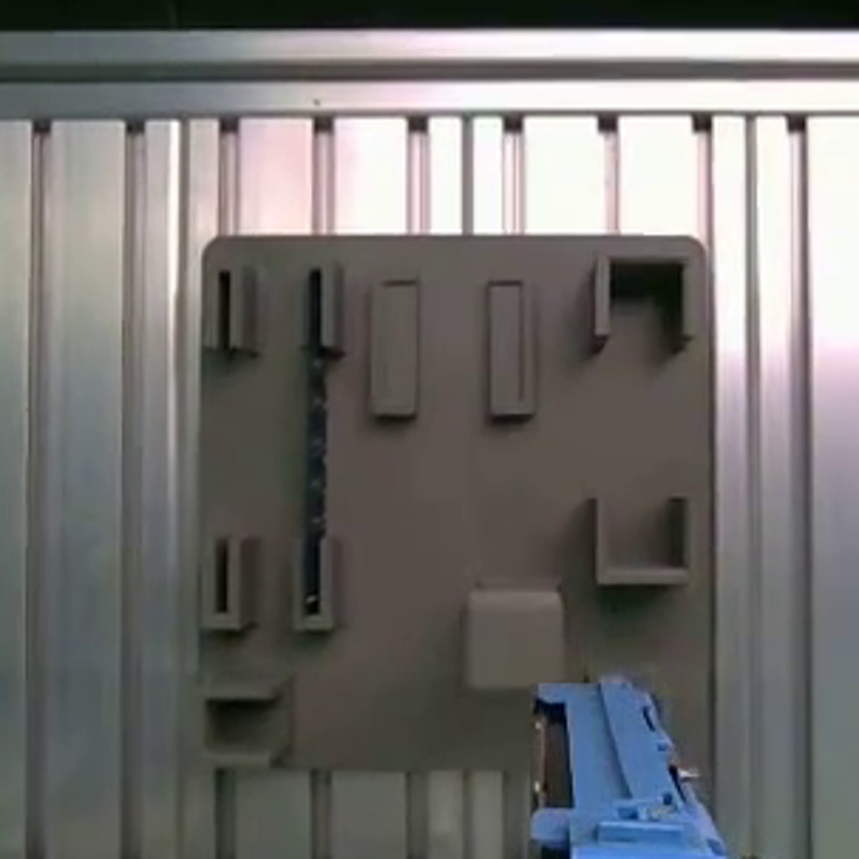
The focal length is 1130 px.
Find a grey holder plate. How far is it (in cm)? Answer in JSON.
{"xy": [486, 528], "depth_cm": 45.2}
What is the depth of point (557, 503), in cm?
45.3
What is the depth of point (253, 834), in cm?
46.0
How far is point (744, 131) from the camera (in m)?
0.469
